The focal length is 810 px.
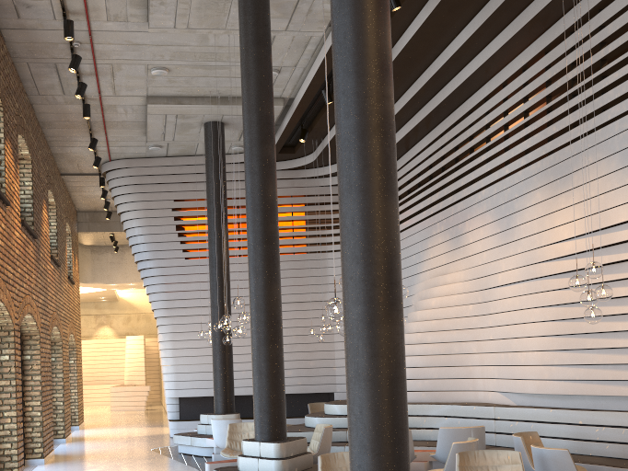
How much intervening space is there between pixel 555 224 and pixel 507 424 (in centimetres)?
269

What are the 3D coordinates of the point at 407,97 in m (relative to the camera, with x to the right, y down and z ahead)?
(1.44, -2.13, 13.12)

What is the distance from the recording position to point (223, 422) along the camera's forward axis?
39.8 feet

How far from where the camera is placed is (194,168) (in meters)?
17.8

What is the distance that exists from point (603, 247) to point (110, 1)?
6.54m

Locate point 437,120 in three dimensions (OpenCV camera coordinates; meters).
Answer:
(1.99, -1.83, 13.62)

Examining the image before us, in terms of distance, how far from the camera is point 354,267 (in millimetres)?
4998

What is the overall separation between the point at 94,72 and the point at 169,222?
556cm

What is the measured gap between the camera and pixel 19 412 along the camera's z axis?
10.9 metres

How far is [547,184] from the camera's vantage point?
997cm

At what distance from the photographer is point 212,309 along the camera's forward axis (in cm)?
1453

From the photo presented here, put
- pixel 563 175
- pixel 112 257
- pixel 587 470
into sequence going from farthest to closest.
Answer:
pixel 112 257 > pixel 563 175 > pixel 587 470

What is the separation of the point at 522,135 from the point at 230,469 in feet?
18.1

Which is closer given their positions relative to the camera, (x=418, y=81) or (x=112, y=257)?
(x=418, y=81)

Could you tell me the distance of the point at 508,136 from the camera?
445 inches

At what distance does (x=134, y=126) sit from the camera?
15.5 metres

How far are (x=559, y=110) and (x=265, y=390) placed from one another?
4.65m

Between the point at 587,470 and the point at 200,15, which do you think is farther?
the point at 200,15

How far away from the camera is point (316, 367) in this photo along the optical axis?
1735cm

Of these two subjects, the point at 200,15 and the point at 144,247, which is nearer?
the point at 200,15

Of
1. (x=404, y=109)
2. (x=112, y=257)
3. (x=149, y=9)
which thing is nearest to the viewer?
(x=149, y=9)

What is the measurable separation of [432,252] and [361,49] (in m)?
8.84

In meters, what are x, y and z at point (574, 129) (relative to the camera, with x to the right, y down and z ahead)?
(2.87, -1.15, 9.41)
